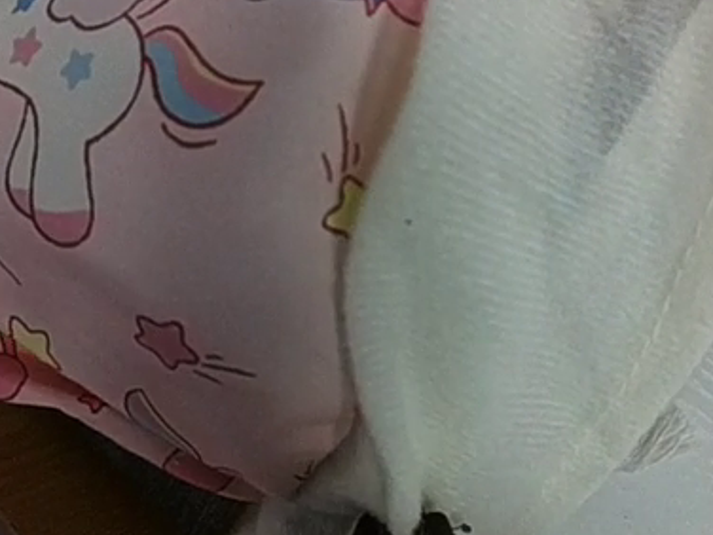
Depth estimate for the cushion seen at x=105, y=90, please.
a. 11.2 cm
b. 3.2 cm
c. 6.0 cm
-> a
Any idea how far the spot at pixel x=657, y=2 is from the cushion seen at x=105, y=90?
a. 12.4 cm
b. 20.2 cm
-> a
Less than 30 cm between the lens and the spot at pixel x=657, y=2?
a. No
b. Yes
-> b
